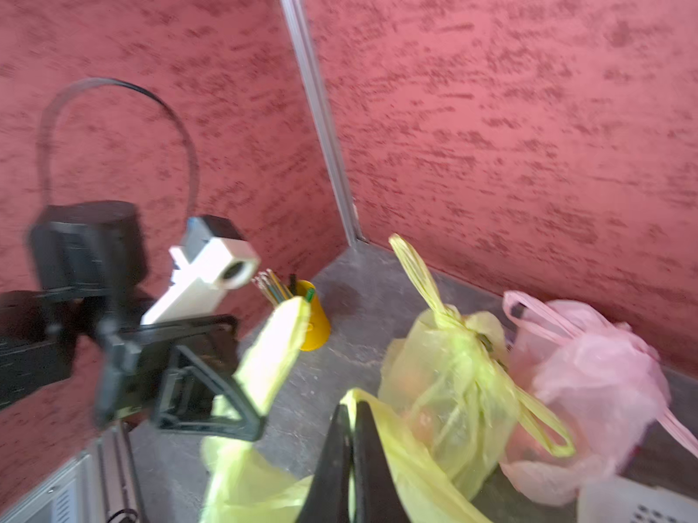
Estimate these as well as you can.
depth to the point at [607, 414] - 0.322 m.
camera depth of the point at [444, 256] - 0.718 m.
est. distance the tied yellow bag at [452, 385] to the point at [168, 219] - 0.579 m.
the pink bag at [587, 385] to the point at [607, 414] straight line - 0.033 m.
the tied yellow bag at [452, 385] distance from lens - 0.366 m.
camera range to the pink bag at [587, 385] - 0.327 m.
